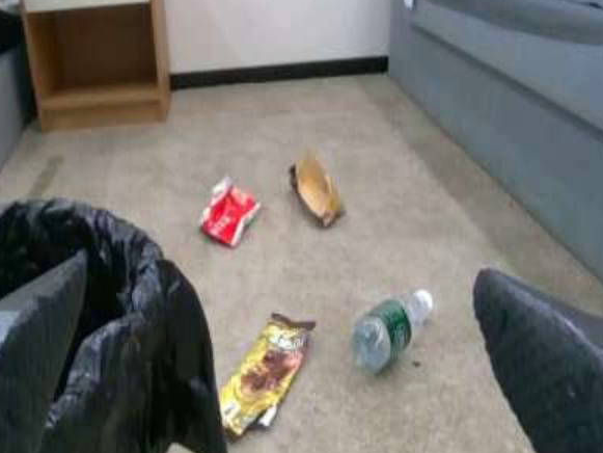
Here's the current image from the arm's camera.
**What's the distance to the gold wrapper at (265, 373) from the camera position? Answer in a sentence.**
I'd estimate 68.9 centimeters.

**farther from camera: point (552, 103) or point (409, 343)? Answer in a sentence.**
Point (552, 103) lies farther out.

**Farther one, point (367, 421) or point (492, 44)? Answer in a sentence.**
I think point (492, 44).

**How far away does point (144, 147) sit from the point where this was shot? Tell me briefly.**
Close to 143.1 centimeters.

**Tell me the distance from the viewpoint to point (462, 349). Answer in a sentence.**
I'd estimate 75.4 centimeters.

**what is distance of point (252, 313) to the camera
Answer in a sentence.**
It's roughly 81.4 centimeters from the lens.

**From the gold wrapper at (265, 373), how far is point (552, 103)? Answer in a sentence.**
That's roughly 65.0 centimeters.

